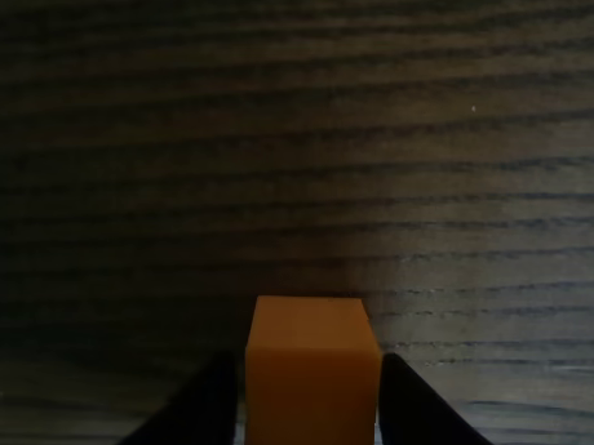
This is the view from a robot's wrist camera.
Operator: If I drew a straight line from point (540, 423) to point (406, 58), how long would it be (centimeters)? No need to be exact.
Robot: The Euclidean distance from point (540, 423) to point (406, 58) measures 10 cm.
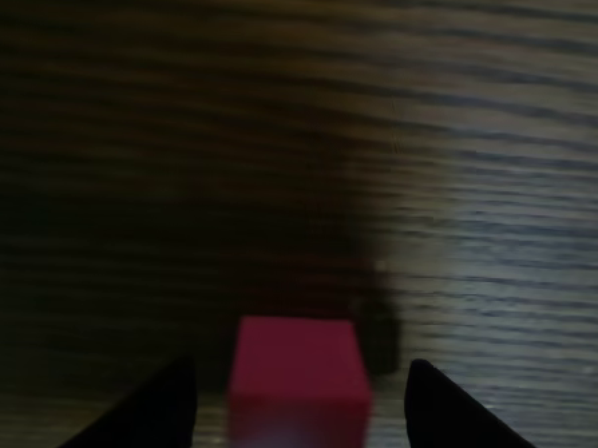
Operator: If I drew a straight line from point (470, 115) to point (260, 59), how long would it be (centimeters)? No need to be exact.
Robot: The Euclidean distance from point (470, 115) to point (260, 59) measures 4 cm.
